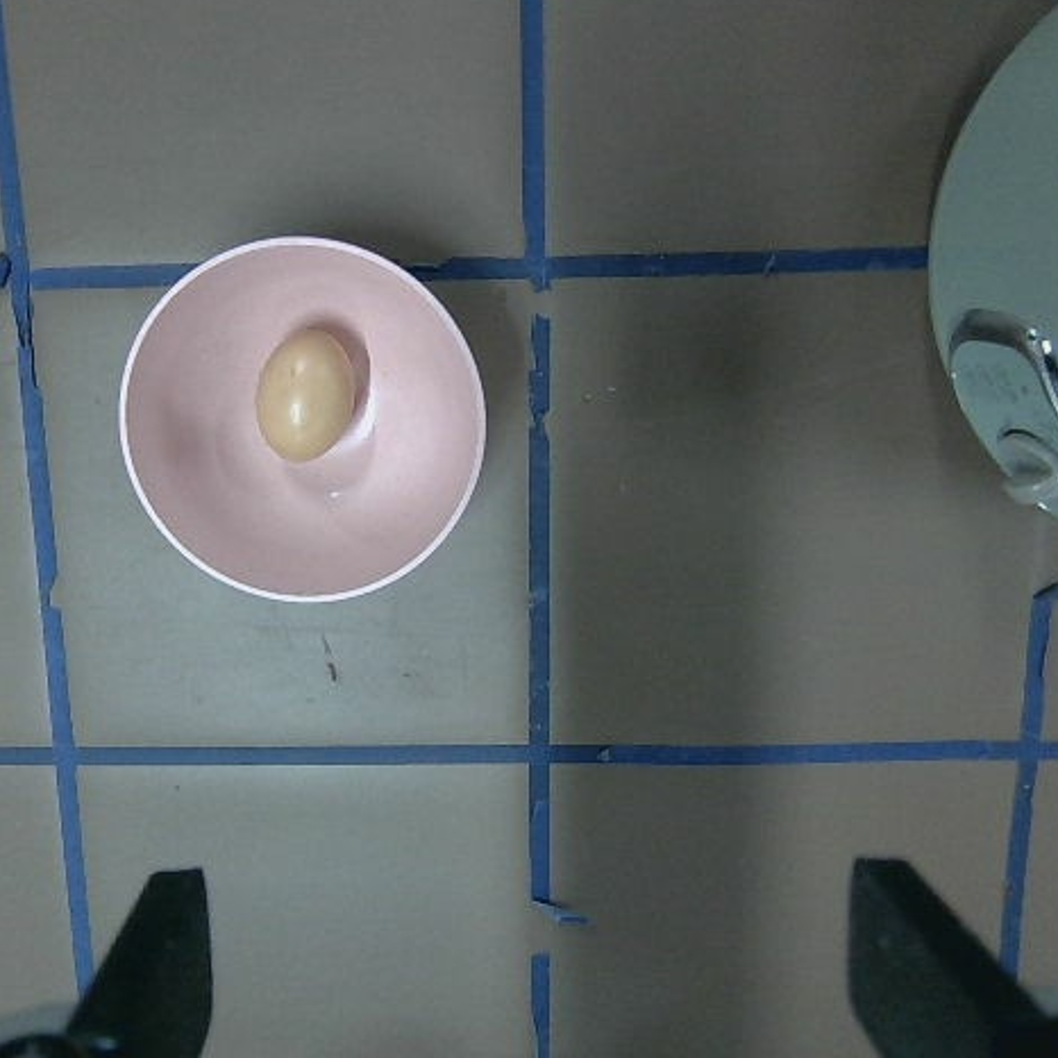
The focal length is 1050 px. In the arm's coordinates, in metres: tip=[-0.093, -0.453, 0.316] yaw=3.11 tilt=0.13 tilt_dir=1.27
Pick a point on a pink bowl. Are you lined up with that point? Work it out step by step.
Pink bowl: pixel (334, 525)
Going straight down, the gripper lands at: (492, 486)
Offset right in the picture ≈ -0.068 m
Offset up in the picture ≈ -0.013 m
Picture right, in the arm's axes = (cos(yaw), sin(yaw)) = (cos(3.11), sin(3.11)) = (-1.000, 0.032)
Picture up, in the arm's axes = (-sin(yaw), cos(yaw)) = (-0.032, -1.000)
Move = offset right × picture right + offset up × picture up = -0.068 × (-1.000, 0.032) + (-0.013) × (-0.032, -1.000) = (0.068, 0.011) m
Target = tip + move = (-0.093, -0.453) + (0.068, 0.011) = (-0.025, -0.442) m
Length of the move = √(0.068² + 0.011²) = 0.069 m
Lined up (within 0.02 m)? 0.069 ≥ 0.02, so no
